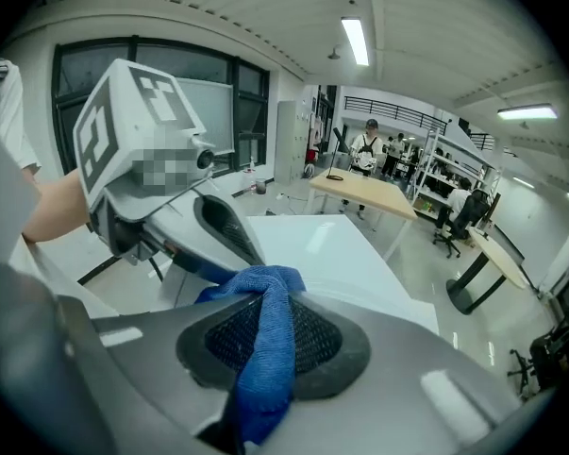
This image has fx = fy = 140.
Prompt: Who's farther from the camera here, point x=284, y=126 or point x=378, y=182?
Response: point x=284, y=126

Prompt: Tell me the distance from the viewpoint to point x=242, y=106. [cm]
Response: Roughly 199 centimetres from the viewpoint.

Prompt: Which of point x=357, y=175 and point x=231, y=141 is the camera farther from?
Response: Point x=231, y=141, I'd say.

